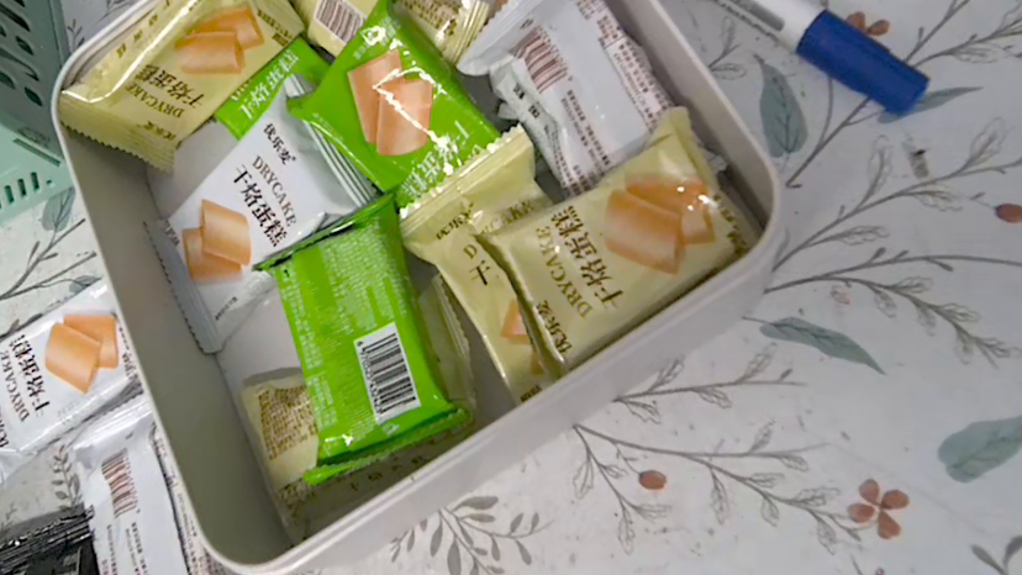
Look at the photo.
<question>Suppose someone mistakenly exchanged the positions of the green cookie packet @ 393,107 and the small white packet @ 54,374. Would the green cookie packet @ 393,107 end up on the right or left of the small white packet @ 54,374 from this camera's view?</question>
<answer>left</answer>
<question>For the small white packet @ 54,374 to have a smaller x coordinate than the green cookie packet @ 393,107, which way must the x-axis increase across the image: left or right?</question>
<answer>right</answer>
